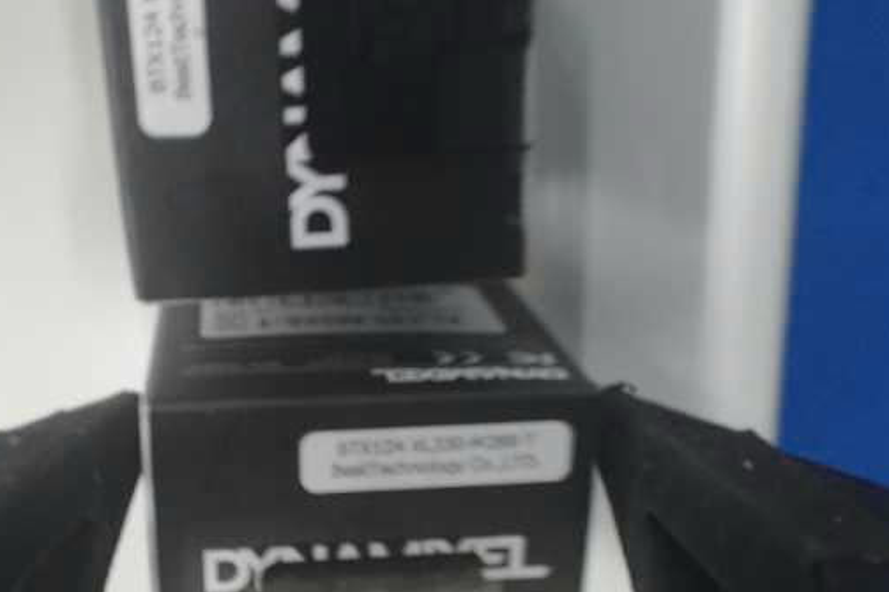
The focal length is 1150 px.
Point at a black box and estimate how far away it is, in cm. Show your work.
Pixel: (317, 110)
Opposite edges: (115, 128), (522, 128)
Apparent size = 522 − 115 = 407 px
Physical size ≈ 4.8 cm
Distance = focal length × physical size ÷ apparent size = 1150 × 4.8 ÷ 407 = 13.6 cm
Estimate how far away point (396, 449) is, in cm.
13.0
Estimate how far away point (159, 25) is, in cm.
13.2
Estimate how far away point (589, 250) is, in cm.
19.5
